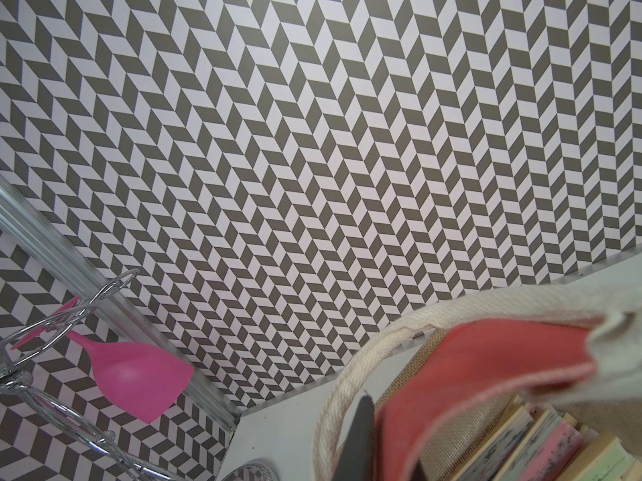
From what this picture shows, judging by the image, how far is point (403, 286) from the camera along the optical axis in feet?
1.46

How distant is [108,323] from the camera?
47.7cm

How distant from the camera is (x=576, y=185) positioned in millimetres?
359

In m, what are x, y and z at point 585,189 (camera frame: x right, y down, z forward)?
(0.404, -0.075, 0.359)

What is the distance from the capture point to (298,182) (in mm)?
396

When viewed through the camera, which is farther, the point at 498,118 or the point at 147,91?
the point at 147,91

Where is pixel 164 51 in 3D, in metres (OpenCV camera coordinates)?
(-0.177, -0.204, 0.354)

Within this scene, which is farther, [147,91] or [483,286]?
[483,286]

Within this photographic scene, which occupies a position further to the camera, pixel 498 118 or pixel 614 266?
pixel 614 266

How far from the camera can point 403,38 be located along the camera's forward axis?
1.052 ft

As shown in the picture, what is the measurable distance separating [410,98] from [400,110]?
0.02 m

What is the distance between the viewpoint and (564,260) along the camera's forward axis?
0.40 meters

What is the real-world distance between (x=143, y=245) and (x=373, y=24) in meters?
0.43

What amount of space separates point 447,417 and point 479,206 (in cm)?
39.8

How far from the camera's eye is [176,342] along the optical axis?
523mm

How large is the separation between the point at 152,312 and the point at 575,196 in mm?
710

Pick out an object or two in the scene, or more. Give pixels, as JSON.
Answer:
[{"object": "cream handle", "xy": [332, 399]}]

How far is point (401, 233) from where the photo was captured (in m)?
0.41
